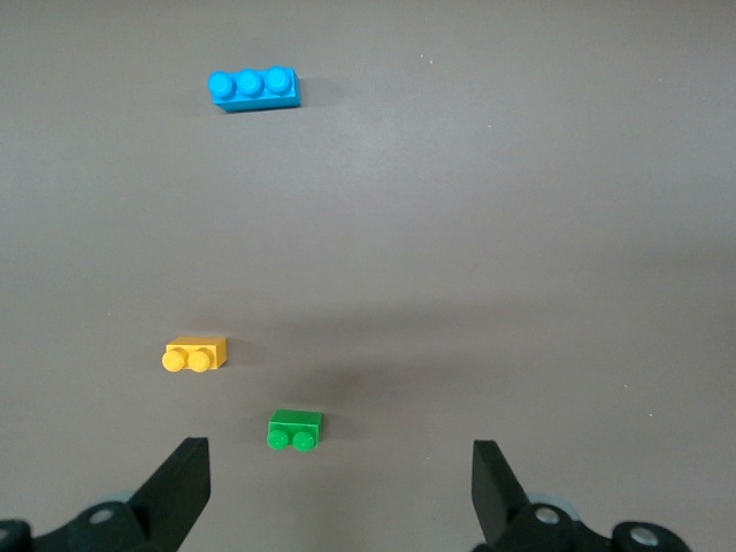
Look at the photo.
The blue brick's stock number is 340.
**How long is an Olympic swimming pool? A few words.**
50 metres long

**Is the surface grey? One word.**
Yes

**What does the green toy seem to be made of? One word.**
Plastic

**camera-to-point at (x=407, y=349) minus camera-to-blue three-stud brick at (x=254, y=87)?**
About 0.091 m.

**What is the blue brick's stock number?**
The blue brick's stock number is 340.

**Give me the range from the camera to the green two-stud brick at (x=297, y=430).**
About 0.554 m.

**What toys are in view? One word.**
Bricks

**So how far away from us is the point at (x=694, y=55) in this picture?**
About 0.524 m.

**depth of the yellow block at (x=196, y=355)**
About 0.536 m.

